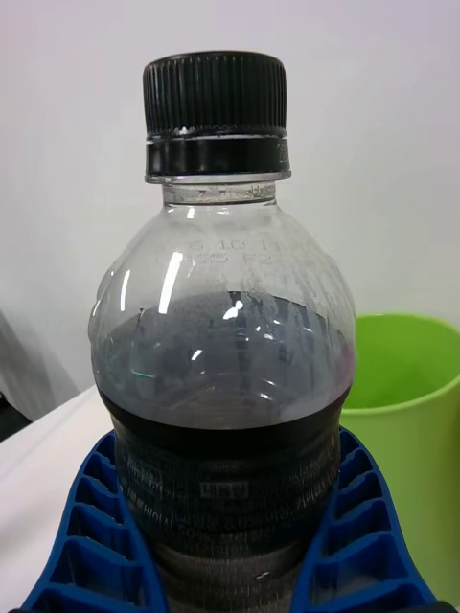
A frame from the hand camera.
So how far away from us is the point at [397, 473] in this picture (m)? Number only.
0.277

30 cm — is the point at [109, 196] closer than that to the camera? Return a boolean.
False

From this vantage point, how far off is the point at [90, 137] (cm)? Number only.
66.7

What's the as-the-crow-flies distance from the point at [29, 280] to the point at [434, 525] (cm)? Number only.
123.7

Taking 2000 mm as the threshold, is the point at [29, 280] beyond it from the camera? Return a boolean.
False

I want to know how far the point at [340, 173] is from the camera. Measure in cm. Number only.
40.9

